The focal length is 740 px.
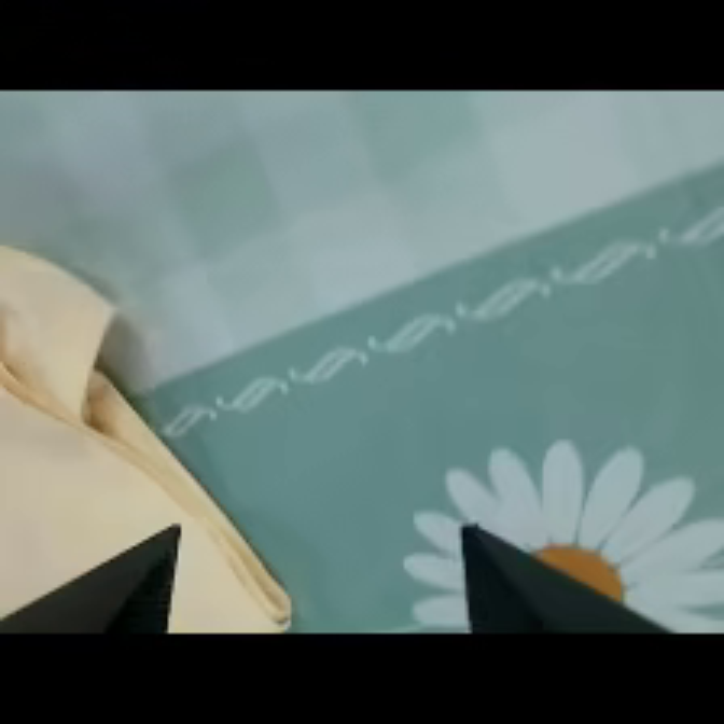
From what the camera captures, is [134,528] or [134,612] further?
[134,528]

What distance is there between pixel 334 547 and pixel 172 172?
17.1 centimetres

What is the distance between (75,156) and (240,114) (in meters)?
0.077

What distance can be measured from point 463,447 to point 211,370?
111 millimetres

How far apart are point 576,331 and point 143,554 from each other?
0.582 feet

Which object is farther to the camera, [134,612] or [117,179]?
[117,179]

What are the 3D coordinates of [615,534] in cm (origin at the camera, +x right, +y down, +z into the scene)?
(11.3, 4.9, 27.8)

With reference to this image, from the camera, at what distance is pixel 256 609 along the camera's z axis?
13.14 inches

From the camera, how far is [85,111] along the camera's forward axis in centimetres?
31.2

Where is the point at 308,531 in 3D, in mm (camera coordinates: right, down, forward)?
(-2, 55, 318)

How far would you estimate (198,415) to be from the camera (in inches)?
12.73

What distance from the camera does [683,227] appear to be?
25.3 centimetres

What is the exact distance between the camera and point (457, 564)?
0.982 ft

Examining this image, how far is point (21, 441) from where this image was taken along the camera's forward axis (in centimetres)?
35.1

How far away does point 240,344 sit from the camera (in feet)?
1.020

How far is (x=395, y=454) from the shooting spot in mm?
299

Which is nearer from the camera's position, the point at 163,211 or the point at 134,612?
the point at 134,612

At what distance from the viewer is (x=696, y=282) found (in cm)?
25.5

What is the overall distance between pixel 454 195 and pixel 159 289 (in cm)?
12.9

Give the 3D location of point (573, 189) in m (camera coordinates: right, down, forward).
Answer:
(0.091, -0.075, 0.261)

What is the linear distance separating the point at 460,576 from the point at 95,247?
0.209 m
